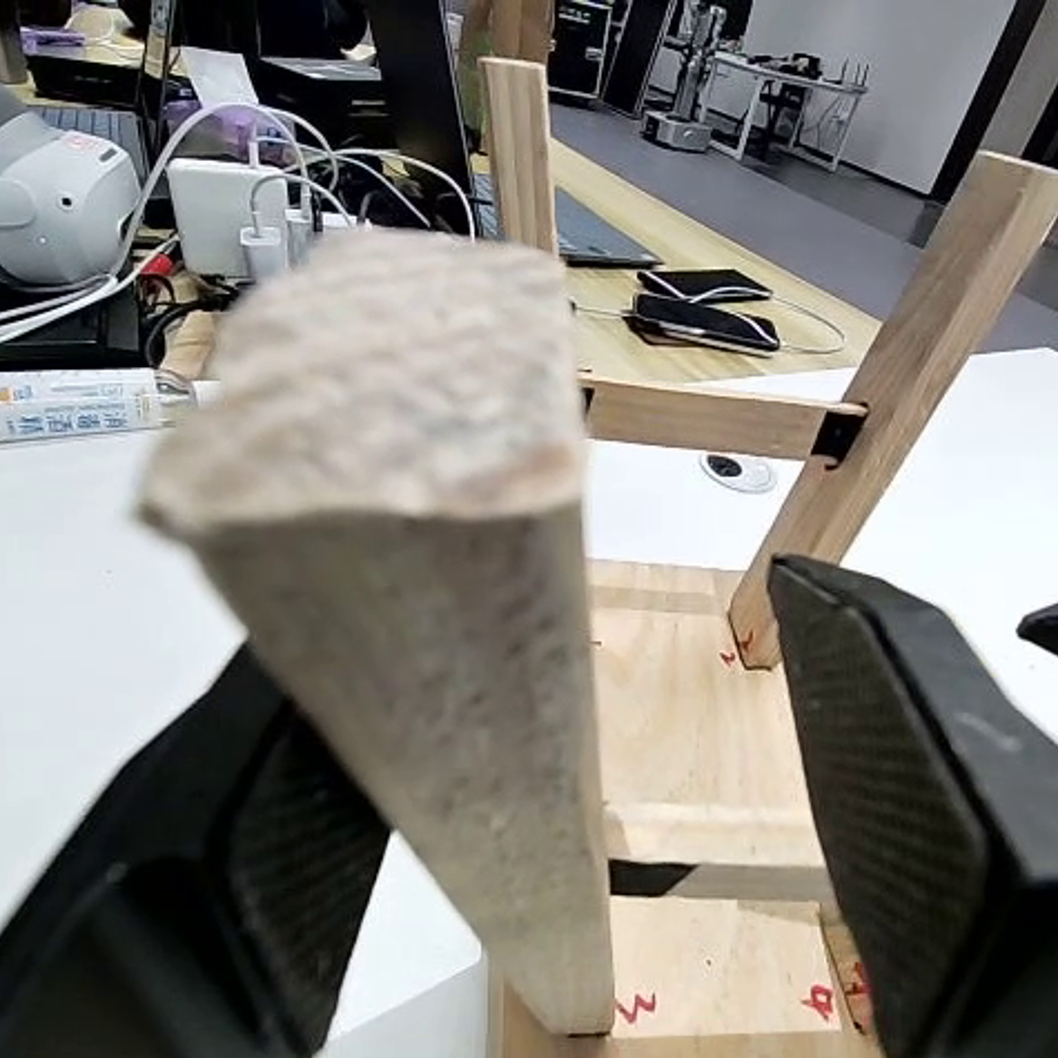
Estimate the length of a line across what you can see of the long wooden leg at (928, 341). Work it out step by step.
Actual size: about 23.0 cm
Edge pixels: (747, 665), (1029, 162)
Apparent size = sqrt((1029 - 747)^2 + (665 - 162)^2) = 577 px
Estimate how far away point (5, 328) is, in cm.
39.1
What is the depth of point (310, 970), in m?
0.064
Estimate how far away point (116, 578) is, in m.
0.305
